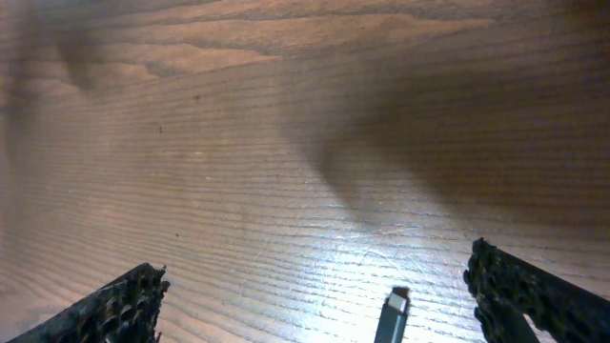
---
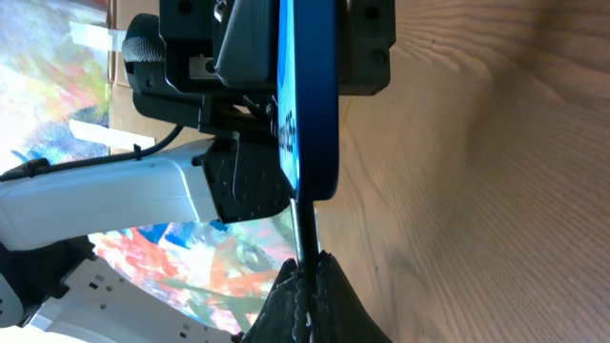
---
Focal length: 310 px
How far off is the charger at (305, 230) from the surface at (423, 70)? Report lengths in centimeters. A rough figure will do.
Around 38 centimeters.
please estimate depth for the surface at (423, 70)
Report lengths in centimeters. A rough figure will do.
Around 40 centimeters.
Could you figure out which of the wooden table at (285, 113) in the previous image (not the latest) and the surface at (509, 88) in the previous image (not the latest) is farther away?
The wooden table at (285, 113) in the previous image (not the latest).
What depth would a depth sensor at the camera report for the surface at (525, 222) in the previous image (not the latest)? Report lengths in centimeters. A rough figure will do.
Around 12 centimeters.
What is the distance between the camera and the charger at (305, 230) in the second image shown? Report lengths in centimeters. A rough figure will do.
Around 9 centimeters.
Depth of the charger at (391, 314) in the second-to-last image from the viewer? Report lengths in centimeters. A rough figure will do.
Around 14 centimeters.
